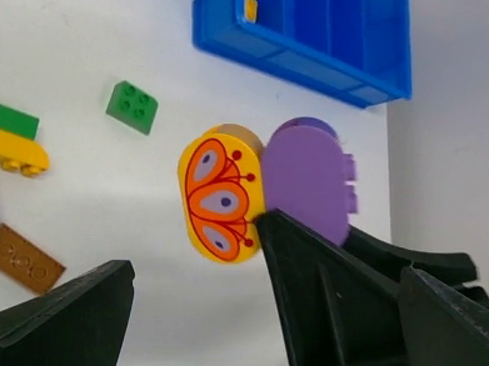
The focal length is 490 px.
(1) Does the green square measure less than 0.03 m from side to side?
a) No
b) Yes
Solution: a)
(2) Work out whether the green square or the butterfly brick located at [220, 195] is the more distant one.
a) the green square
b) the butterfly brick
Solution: a)
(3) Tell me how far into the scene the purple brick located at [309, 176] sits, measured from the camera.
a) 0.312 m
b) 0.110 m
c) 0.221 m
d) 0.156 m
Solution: c)
